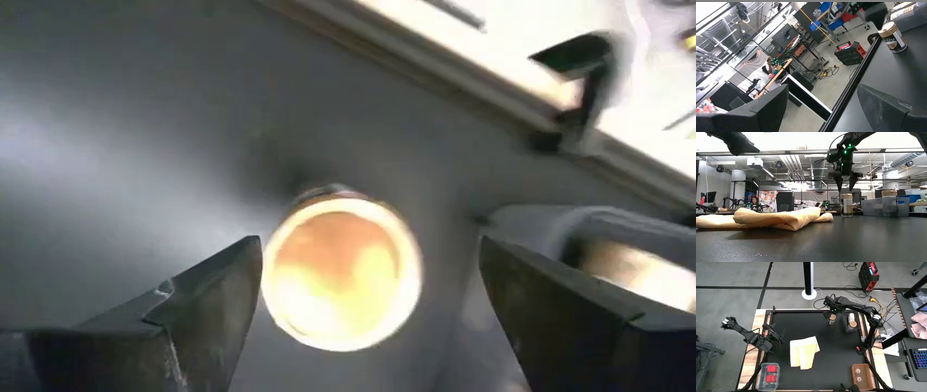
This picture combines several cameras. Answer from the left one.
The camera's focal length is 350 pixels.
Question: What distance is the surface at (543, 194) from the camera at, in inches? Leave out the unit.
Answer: 9.9

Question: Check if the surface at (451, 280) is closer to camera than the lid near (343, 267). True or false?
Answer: false

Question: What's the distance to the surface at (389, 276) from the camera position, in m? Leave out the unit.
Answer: 0.137

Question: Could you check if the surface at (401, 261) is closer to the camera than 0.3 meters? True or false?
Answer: true

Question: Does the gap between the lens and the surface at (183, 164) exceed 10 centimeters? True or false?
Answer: true

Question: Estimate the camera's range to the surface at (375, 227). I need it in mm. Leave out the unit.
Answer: 137

